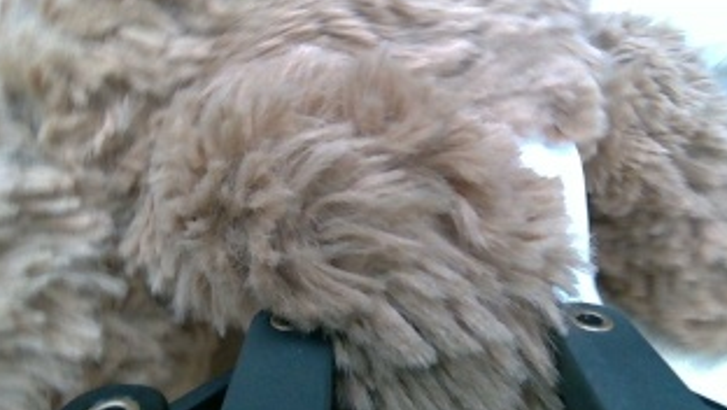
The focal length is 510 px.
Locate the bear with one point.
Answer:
(366, 203)

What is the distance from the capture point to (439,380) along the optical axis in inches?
2.76

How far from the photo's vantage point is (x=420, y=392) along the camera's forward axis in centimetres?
7.0

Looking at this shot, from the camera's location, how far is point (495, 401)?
70 mm

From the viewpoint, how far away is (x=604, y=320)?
0.073 meters

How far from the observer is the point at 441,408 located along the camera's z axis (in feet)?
0.229
